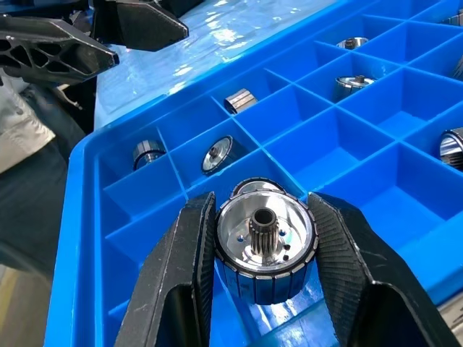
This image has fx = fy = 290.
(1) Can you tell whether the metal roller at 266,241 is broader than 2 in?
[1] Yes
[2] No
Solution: 2
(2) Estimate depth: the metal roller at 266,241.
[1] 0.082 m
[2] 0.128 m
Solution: 1
